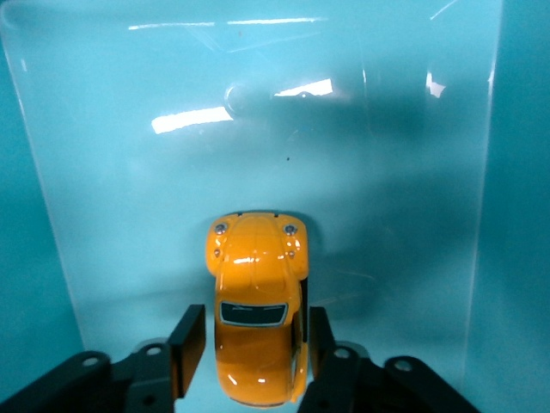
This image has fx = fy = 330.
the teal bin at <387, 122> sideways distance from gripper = 6.0 centimeters to the right
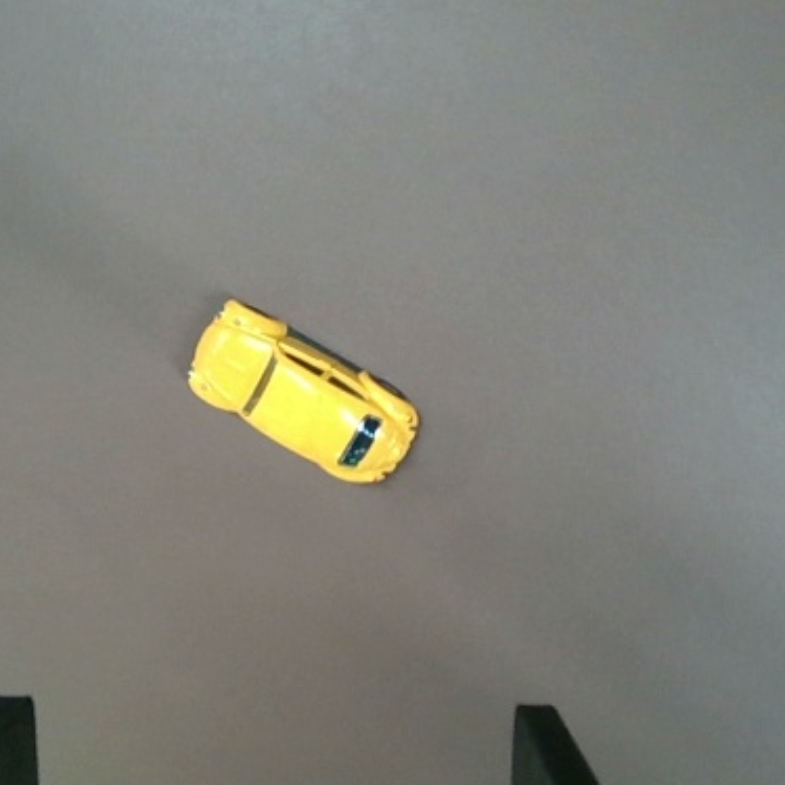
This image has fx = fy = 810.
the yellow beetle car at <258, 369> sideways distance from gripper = 2.0 centimeters to the left
